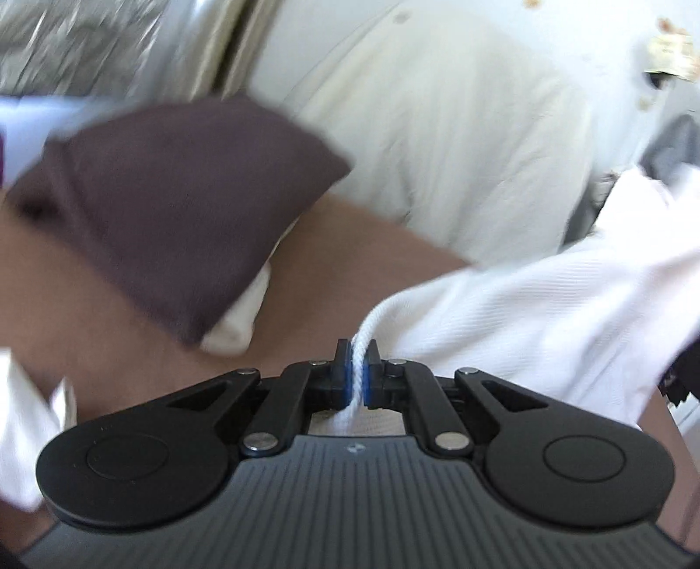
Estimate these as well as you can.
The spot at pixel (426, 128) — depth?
Roughly 28.2 in from the viewpoint.
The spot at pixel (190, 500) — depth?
Roughly 1.6 in from the viewpoint.
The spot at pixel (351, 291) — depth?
Roughly 14.3 in from the viewpoint.
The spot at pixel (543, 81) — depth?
Roughly 26.8 in from the viewpoint.
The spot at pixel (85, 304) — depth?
Roughly 7.2 in from the viewpoint.
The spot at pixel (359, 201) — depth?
Roughly 32.4 in from the viewpoint.
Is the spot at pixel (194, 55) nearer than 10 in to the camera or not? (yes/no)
no
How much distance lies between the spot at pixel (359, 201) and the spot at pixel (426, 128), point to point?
Approximately 10.0 in.
